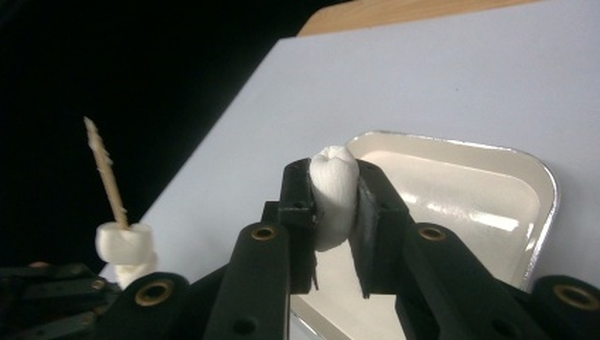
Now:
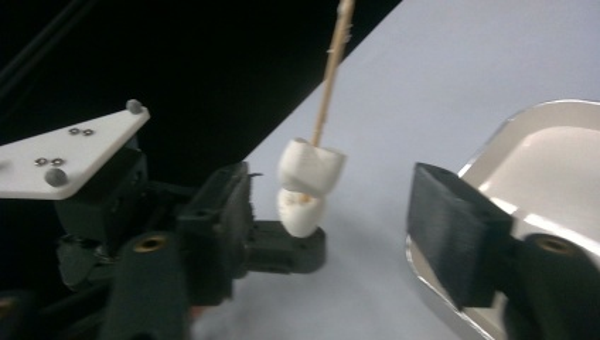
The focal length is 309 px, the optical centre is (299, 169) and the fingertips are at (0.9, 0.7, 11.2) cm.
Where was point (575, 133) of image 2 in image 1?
[386, 157]
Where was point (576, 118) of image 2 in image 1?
[383, 144]
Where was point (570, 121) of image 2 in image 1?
[382, 147]
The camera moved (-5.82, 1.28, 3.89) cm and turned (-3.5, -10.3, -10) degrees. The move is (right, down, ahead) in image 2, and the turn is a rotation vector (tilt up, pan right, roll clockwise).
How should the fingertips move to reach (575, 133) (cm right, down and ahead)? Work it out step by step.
Same point in image 1: (386, 157)
Lens distortion: small
Corrected for the turn = (386, 157) rotated by (3.5, 10.3, 10) degrees = (453, 158)
Parallax in x = 453 - 575 = -122 px
Pixels from centre = 453 - 299 = 154 px
Depth = (focal length · move right - pixels from centre · move ahead) / parallax = (309 · (-5.82) - 154 · 3.89) / (-122) = (-1798.38 - 599.06) / (-122) = -2397.44 / (-122) = 19.7 cm
Right of the camera ≈ 17.8 cm
Down from the camera ≈ -2.3 cm
Offset = (right, down, depth) - fingertips = (17.8, -2.3, 19.7) - (0.9, 0.7, 11.2) = (16.9, -3.0, 8.5) cm
Between the fingers? no
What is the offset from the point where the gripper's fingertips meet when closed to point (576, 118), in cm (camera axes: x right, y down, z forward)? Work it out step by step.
Same point in image 1: (383, 144)
Lens distortion: small
Corrected for the turn = (383, 144) rotated by (3.5, 10.3, 10) degrees = (452, 144)
Parallax in x = 452 - 576 = -124 px
Pixels from centre = 452 - 299 = 153 px
Depth = (focal length · move right - pixels from centre · move ahead) / parallax = (309 · (-5.82) - 153 · 3.89) / (-124) = (-1798.38 - 595.17) / (-124) = -2393.55 / (-124) = 19.3 cm
Right of the camera ≈ 17.5 cm
Down from the camera ≈ -3.3 cm
Offset = (right, down, depth) - fingertips = (17.5, -3.3, 19.3) - (0.9, 0.7, 11.2) = (16.6, -4.0, 8.1) cm
Between the fingers? no
